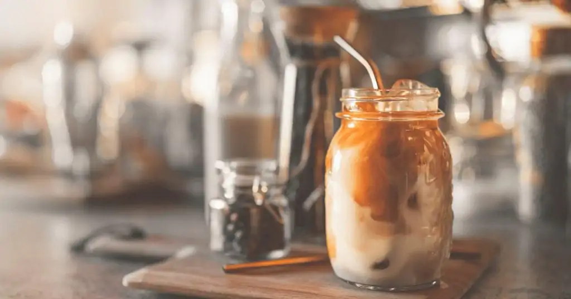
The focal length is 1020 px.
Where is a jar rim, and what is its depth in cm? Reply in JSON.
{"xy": [388, 93], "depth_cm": 67.6}
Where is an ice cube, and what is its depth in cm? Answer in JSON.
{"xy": [408, 93], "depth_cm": 67.5}
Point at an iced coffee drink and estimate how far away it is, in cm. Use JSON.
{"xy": [388, 189], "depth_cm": 65.5}
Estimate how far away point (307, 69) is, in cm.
83.8
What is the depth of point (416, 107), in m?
0.677
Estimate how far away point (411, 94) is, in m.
0.675
